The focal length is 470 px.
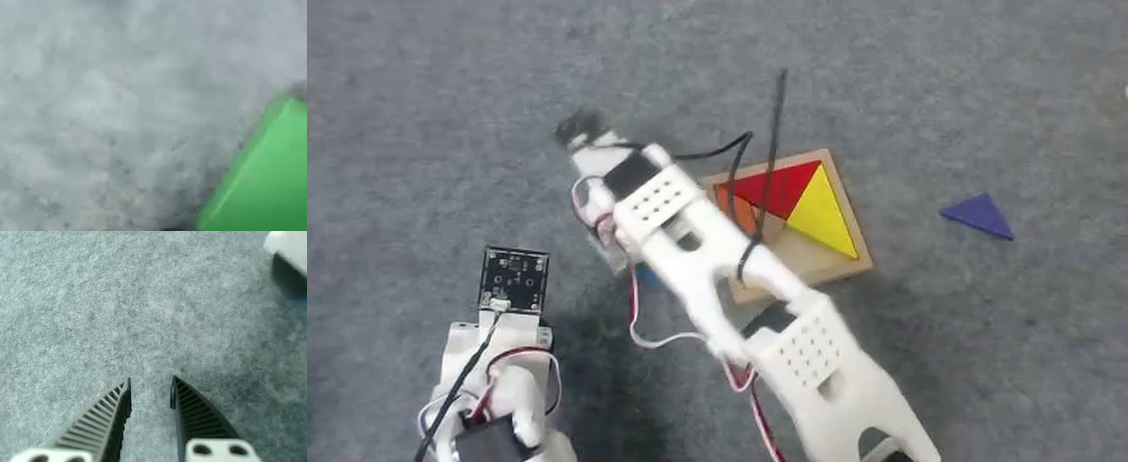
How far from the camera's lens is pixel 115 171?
0.114m

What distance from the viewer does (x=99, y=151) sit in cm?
11.3

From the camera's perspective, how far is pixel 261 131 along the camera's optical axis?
0.101m

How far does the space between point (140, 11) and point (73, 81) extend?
0.022m

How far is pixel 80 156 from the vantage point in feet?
0.374

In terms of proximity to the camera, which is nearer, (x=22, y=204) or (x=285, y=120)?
(x=285, y=120)

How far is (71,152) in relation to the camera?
0.114m

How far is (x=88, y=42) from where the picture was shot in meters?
0.108

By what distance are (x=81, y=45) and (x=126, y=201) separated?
37 mm

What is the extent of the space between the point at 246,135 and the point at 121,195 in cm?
3.4

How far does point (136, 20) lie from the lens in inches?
4.15

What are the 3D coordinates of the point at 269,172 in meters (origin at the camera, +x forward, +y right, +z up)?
(0.099, 0.025, -0.012)

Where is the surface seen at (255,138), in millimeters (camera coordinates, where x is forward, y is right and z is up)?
(103, 23, -5)

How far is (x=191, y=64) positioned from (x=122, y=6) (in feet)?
0.061

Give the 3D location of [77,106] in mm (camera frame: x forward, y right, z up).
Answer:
(112, -17, 2)

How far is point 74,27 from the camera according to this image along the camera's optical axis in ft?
0.354

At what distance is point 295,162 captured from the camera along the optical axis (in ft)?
0.322
